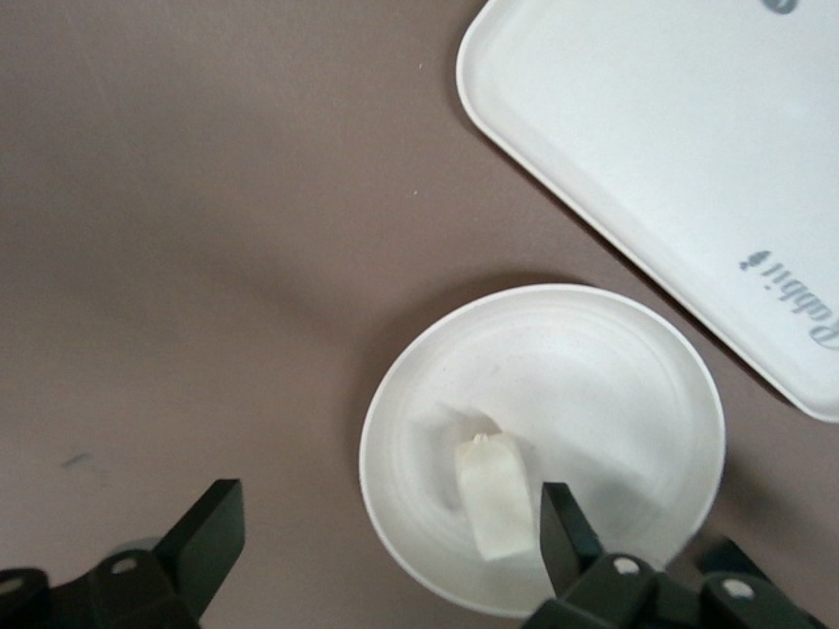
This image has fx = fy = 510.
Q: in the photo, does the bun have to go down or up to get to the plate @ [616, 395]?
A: up
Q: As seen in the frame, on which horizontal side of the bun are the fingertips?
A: left
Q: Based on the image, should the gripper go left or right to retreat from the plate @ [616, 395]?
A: left
